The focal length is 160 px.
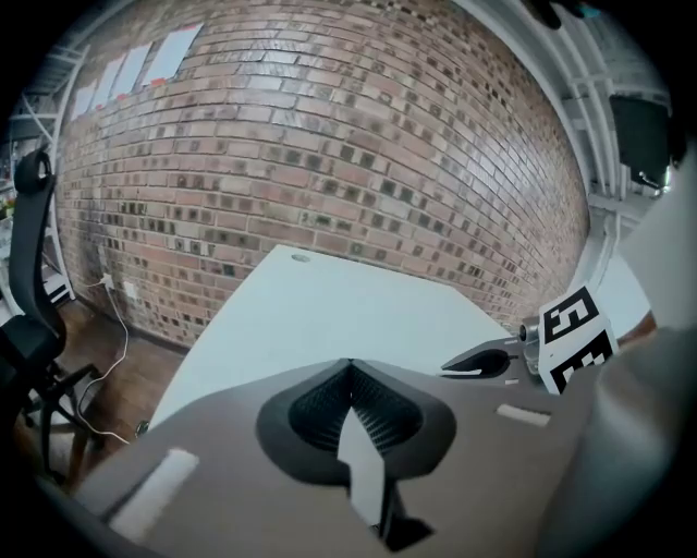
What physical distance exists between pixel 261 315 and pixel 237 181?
48.3 centimetres

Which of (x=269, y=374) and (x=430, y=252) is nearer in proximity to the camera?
(x=269, y=374)

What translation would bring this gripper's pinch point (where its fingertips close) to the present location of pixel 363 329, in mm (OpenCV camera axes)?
(18, 33, 155)

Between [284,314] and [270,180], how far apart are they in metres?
0.449

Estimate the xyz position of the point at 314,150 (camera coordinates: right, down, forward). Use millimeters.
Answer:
(-104, -399, 434)

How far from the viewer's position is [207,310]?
0.597 meters

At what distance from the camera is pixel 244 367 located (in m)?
0.144

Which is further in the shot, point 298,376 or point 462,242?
point 462,242

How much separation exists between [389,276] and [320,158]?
1.495 feet

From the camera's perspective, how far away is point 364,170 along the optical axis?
0.484 meters

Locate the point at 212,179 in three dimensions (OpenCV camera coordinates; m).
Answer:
(-0.448, -0.330, 0.406)

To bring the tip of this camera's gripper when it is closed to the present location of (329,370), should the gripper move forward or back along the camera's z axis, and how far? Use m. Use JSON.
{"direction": "back", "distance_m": 0.018}

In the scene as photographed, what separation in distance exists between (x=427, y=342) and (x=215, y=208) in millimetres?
722

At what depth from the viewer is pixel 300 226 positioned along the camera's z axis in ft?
1.741

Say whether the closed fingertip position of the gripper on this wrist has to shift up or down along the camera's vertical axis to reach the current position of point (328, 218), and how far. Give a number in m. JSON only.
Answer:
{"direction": "up", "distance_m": 0.256}

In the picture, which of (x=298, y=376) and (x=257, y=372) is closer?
(x=298, y=376)

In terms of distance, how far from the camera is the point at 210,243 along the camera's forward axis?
49.3 cm

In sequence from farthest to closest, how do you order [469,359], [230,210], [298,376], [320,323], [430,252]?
[430,252]
[230,210]
[320,323]
[469,359]
[298,376]

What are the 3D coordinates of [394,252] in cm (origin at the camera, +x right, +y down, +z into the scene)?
(18.7, -10.2, 62.8)

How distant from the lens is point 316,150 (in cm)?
43.5

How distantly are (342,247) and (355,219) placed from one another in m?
0.111

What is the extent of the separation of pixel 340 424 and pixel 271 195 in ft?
1.908

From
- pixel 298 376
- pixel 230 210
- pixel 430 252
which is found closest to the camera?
pixel 298 376

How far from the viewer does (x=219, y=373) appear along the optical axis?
0.126 metres

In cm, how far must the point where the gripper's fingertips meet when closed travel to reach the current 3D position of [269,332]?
14.3

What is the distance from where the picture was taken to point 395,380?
0.076m

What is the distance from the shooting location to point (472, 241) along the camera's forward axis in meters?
0.664
